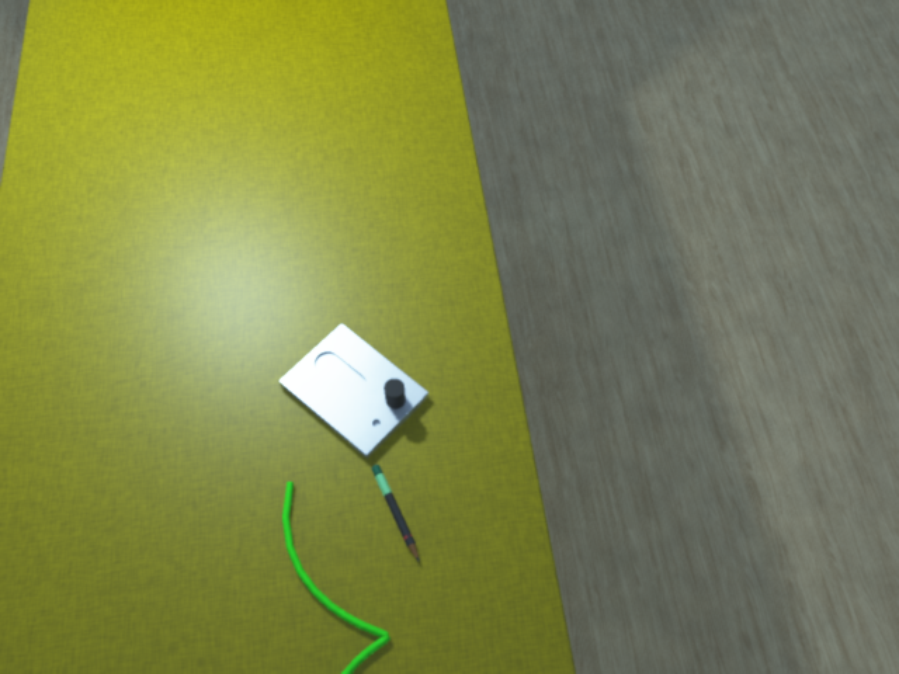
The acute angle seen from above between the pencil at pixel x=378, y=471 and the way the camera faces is 26°.
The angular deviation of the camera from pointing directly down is 30°.
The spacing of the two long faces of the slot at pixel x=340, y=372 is 2.5 cm.
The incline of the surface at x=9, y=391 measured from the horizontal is 0°.
